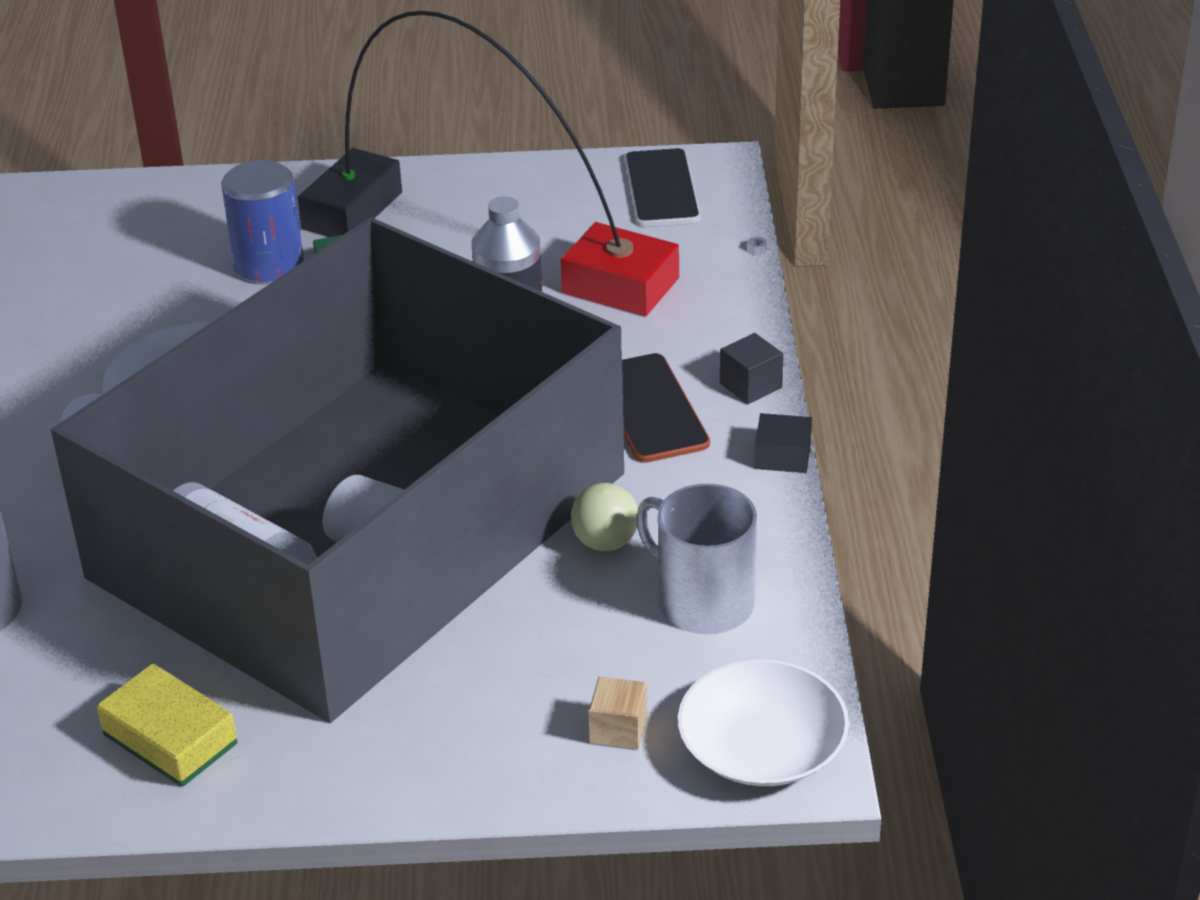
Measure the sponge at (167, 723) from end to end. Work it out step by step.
Actual span ≈ 10.3 cm
Endpoints: (117, 690), (218, 758)
Span in the image = √((218 - 117)² + (758 - 690)²) = 122 px
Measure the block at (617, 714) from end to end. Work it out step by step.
Actual span ≈ 5.3 cm
Endpoints: (613, 745), (622, 679)
Span in the image = √((622 - 613)² + (745 - 679)²) = 67 px
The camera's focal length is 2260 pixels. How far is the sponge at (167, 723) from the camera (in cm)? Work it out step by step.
Depth = focal length · actual span / span in the image = 2260 · 10.3 / 122 = 190.8 cm
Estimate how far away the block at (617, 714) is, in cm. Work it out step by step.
Depth = focal length · actual span / span in the image = 2260 · 5.3 / 67 = 178.8 cm
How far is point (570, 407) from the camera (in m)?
1.99
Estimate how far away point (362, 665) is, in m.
1.88
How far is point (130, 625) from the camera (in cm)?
196.9
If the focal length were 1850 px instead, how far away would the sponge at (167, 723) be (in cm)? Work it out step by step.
Depth = focal length · actual span / span in the image = 1850 · 10.3 / 122 = 156.2 cm
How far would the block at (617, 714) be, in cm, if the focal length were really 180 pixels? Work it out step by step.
Depth = focal length · actual span / span in the image = 180 · 5.3 / 67 = 14.2 cm
